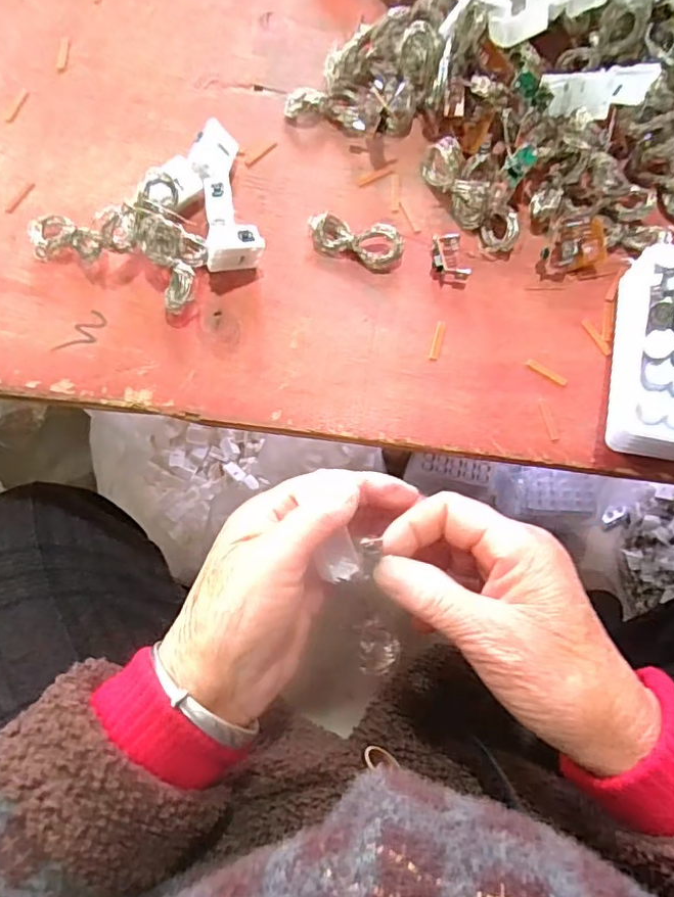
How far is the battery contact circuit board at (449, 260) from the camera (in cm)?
30.3
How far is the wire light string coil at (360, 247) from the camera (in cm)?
30.5
